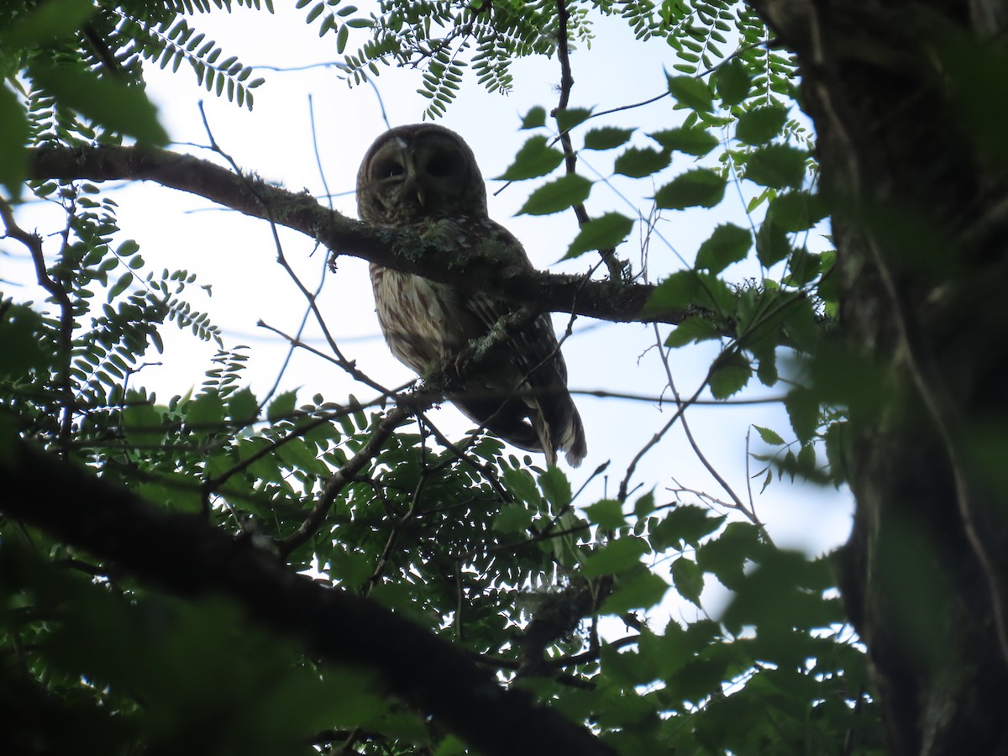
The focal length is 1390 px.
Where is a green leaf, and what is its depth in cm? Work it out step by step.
Pixel: (102, 101)
Edges: (31, 66), (166, 132)
Apparent size = sqrt((166 - 31)^2 + (132 - 66)^2) = 150 px
Physical size: about 7.3 cm
Distance = focal length * physical size / apparent size = 1390 * 7.3 / 150 = 67.6 cm
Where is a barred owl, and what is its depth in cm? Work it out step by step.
Pixel: (450, 314)
Edges: (384, 133), (550, 463)
Apparent size = sqrt((550 - 384)^2 + (463 - 133)^2) = 369 px
Physical size: about 42.1 cm
Distance = focal length * physical size / apparent size = 1390 * 42.1 / 369 = 158.6 cm
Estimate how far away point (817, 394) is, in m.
0.675
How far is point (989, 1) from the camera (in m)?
0.733
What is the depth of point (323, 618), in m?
0.753
